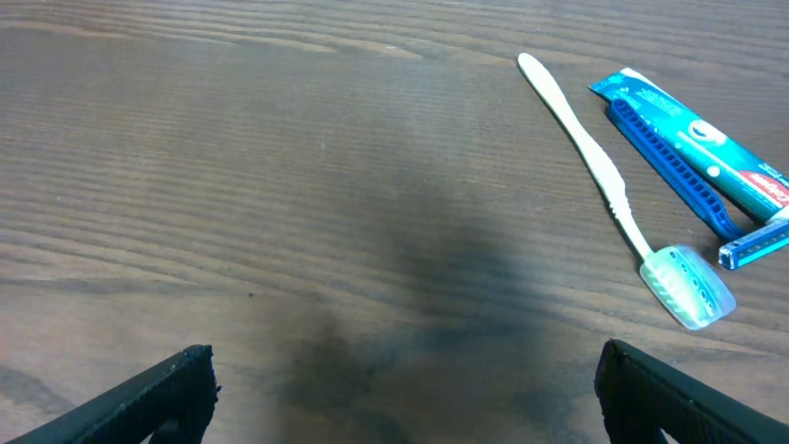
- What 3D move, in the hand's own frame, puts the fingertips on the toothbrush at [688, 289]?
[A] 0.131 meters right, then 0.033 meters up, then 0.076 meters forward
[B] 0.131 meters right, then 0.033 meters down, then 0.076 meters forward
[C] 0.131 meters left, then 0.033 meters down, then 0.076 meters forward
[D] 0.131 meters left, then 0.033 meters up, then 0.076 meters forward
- B
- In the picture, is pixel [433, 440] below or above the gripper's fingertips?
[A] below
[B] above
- A
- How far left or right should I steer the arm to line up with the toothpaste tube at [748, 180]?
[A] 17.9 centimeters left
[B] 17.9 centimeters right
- B
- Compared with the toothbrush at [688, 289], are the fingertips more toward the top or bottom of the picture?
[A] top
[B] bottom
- B
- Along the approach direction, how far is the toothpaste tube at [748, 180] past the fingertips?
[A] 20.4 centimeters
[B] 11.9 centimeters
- B
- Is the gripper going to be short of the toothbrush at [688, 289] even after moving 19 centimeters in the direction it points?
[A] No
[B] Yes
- A
